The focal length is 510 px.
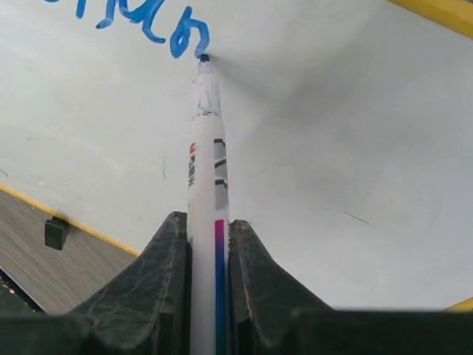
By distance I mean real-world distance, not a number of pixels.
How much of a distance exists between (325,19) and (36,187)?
0.25 meters

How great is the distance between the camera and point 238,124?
7.60 inches

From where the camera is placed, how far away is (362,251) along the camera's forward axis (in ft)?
0.77

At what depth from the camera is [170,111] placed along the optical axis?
0.20 m

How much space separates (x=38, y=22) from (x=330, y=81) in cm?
11.3

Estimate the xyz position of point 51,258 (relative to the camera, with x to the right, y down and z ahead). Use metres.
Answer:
(-0.146, 0.064, 0.398)

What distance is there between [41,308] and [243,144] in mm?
287

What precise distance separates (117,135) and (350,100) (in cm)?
11.7

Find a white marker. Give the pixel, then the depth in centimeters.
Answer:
[204, 147], 13.6 centimeters

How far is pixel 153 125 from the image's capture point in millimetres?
218

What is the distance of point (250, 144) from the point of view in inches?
7.92

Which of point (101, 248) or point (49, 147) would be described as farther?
point (101, 248)

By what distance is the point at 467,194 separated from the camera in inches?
6.95

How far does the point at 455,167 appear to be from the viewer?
0.555 ft

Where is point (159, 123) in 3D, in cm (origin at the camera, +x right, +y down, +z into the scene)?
(-3.3, -2.3, 21.5)

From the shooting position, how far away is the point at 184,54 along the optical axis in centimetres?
17.4

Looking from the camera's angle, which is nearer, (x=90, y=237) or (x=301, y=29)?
(x=301, y=29)

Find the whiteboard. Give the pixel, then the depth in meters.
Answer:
[387, 147], 0.174 meters

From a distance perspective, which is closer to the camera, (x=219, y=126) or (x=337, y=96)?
(x=219, y=126)
